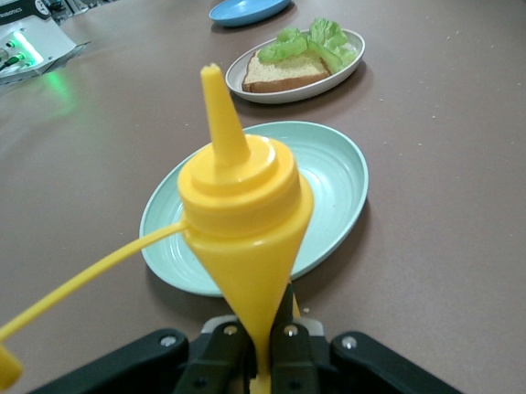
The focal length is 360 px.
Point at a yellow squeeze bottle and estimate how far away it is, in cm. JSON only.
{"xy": [247, 197], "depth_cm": 9.4}
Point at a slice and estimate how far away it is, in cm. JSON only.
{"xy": [302, 69], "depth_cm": 46.1}
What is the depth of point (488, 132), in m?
0.32
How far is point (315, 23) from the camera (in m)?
0.53
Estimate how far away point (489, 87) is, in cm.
37.5
